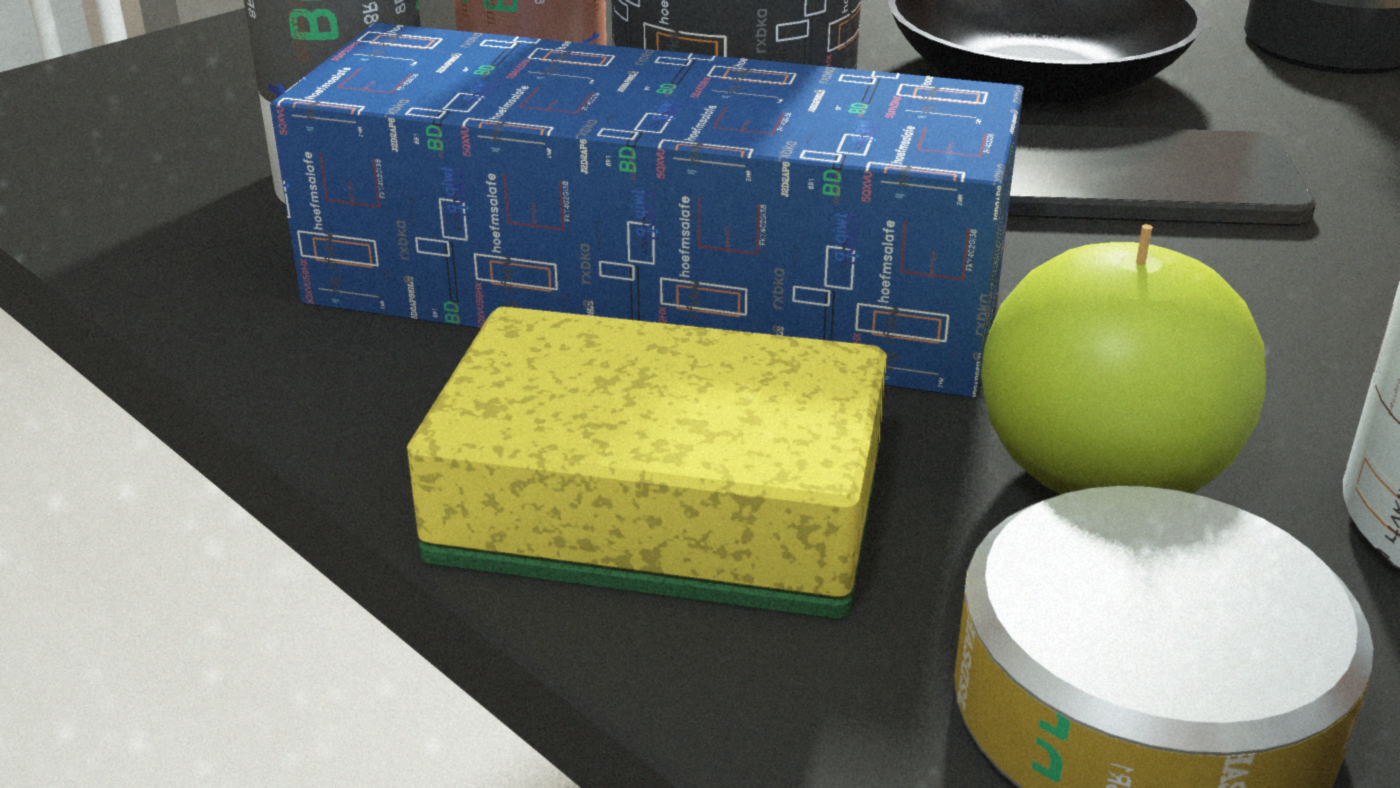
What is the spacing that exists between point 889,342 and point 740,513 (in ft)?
0.367

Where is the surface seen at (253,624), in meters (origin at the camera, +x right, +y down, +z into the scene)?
(-0.448, 0.231, 1.543)

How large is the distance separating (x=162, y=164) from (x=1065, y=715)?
16.97 inches

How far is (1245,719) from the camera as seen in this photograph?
299mm

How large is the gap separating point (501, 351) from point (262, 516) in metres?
0.097

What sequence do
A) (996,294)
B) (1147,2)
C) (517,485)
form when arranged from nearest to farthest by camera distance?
(517,485), (996,294), (1147,2)

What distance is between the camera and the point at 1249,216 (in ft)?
1.807

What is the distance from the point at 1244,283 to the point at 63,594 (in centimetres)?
137.5

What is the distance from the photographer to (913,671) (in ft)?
1.182

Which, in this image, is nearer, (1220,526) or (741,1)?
(1220,526)

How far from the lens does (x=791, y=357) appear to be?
0.407 meters

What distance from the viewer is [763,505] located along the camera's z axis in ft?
1.181

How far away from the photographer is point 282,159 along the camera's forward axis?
1.560 feet

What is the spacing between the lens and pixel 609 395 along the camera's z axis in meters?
0.391

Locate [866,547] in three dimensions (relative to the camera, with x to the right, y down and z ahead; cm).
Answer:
(4.3, 4.0, 39.9)

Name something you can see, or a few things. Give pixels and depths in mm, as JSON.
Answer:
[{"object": "bowl", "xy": [1051, 40], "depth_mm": 699}, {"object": "can", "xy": [1157, 647], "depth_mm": 316}]

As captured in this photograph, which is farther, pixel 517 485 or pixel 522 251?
pixel 522 251

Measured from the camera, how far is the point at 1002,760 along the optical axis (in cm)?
32.6
